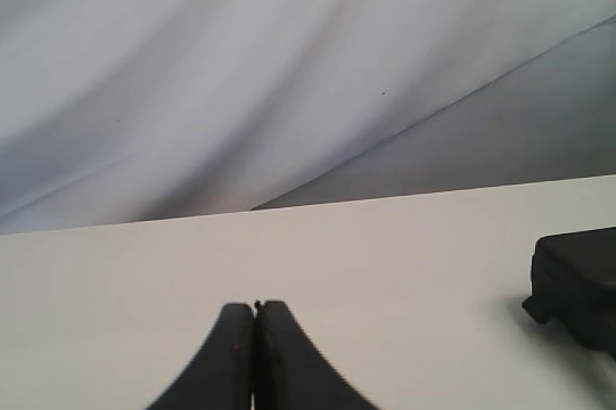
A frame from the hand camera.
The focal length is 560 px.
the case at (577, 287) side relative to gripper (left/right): right
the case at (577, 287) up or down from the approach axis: down
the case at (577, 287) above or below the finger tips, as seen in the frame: above
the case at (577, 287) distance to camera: 400 mm
